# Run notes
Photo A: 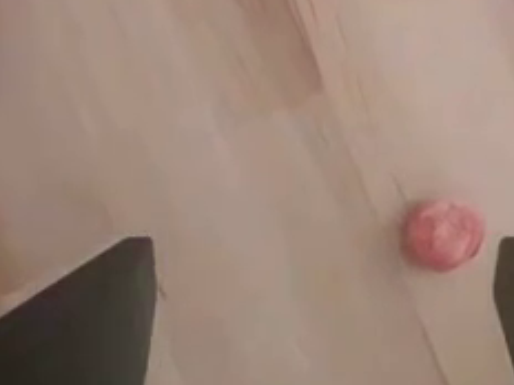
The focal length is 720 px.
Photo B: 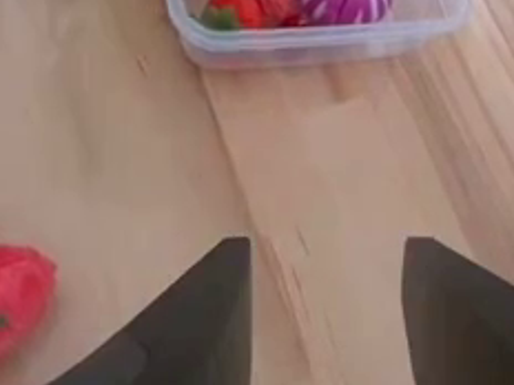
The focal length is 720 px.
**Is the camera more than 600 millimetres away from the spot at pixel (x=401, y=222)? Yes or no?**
No.

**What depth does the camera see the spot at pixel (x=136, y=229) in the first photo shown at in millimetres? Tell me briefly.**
234 millimetres from the camera.

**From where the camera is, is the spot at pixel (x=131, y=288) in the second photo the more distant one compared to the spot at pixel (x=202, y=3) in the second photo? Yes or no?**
No.

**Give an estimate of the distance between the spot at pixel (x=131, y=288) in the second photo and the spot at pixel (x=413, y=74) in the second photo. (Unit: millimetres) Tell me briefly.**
Just about 215 millimetres.

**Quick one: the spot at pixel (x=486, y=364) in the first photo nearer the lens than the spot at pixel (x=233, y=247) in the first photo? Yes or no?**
No.

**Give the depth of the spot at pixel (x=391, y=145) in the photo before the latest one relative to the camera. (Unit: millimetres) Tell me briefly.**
Around 278 millimetres.

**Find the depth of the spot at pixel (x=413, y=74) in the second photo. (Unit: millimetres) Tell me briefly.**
Depth: 436 millimetres.

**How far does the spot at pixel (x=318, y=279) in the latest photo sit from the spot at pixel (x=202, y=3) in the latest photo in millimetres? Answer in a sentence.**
That's roughly 175 millimetres.

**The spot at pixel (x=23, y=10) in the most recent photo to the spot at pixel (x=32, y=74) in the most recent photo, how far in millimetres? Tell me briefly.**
Looks like 43 millimetres.

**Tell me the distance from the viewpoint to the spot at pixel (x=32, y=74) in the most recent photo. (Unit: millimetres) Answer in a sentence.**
It's 381 millimetres away.

